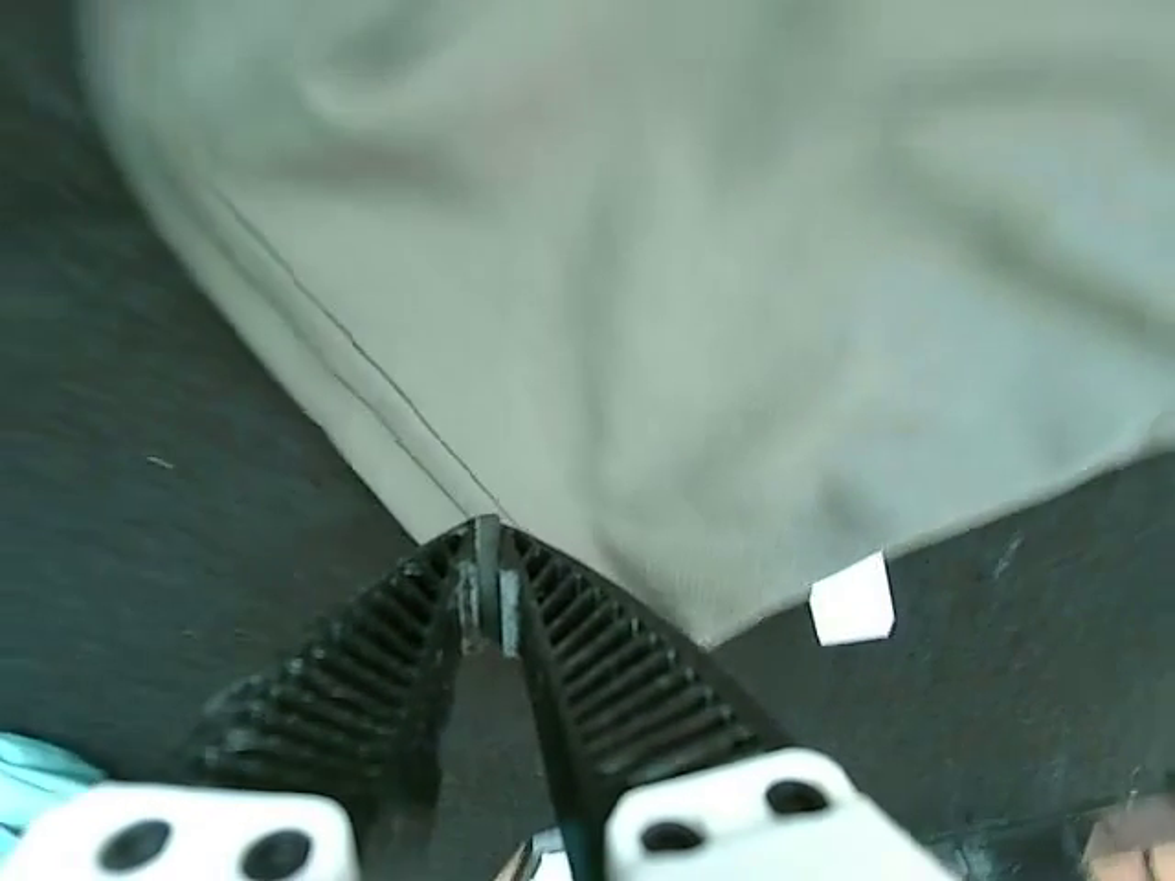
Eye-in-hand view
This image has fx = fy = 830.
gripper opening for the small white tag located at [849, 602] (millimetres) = 19
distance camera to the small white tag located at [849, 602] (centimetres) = 19.7
